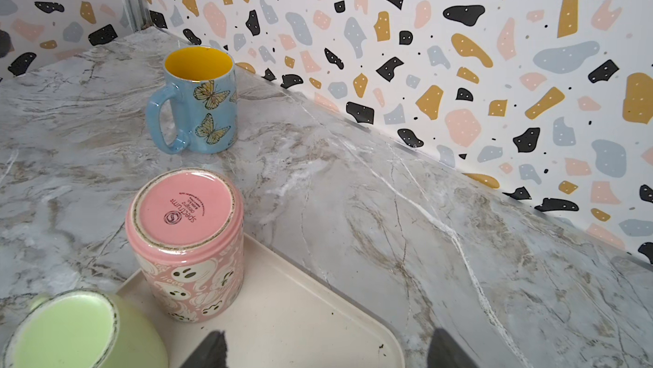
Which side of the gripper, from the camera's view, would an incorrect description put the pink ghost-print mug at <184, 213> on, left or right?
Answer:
Right.
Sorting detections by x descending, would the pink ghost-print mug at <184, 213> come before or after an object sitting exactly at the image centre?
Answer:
After.
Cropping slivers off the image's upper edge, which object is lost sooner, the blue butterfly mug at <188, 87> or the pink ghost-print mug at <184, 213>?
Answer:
The blue butterfly mug.
